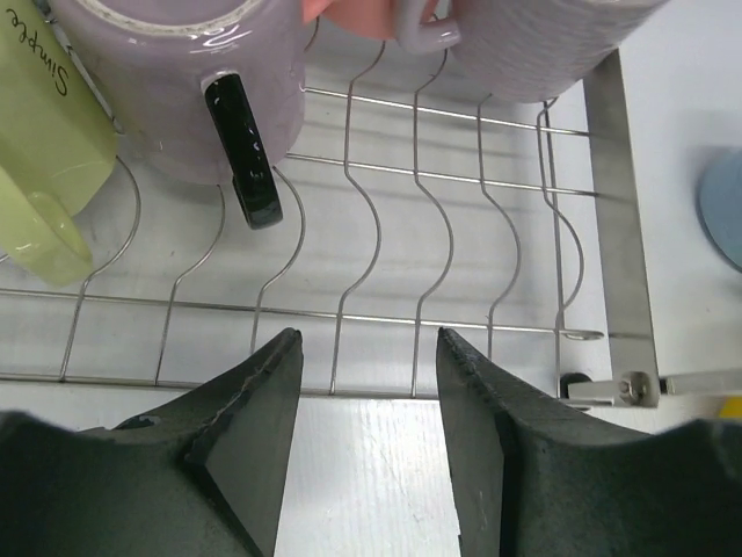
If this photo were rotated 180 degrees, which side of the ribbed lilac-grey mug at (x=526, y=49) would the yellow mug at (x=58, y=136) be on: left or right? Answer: right
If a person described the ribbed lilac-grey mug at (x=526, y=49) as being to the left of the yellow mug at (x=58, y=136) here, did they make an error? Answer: yes
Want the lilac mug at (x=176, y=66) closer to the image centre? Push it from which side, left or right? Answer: left
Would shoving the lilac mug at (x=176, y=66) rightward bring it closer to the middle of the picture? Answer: yes
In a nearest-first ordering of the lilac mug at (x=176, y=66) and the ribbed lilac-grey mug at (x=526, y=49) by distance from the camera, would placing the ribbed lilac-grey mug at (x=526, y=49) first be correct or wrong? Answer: wrong
